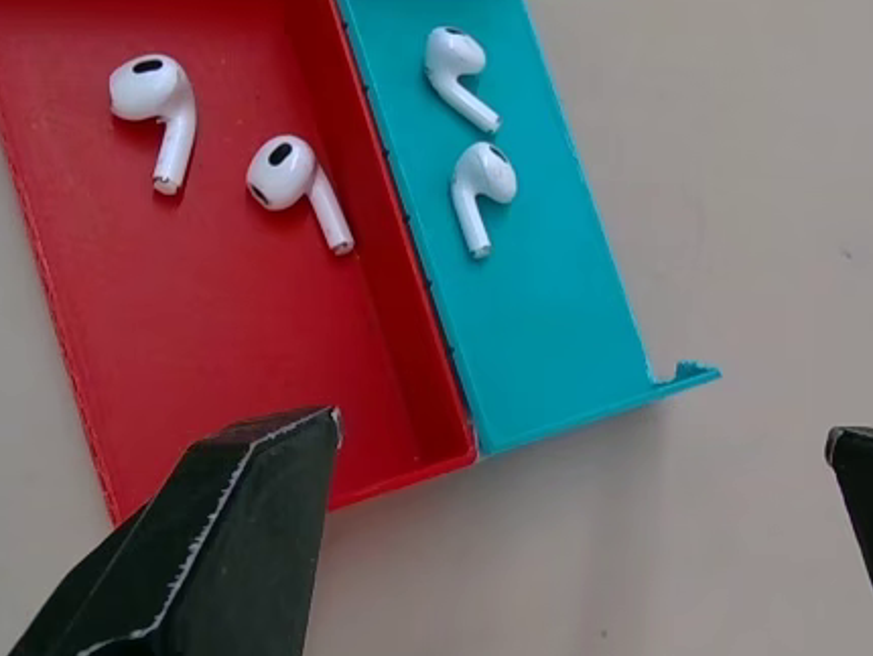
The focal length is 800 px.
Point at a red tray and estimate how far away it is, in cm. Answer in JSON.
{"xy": [80, 370], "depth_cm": 17.2}
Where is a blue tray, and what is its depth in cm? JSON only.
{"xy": [585, 342], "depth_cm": 23.2}
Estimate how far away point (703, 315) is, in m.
0.256
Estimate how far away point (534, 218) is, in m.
0.234
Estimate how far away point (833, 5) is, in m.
0.328
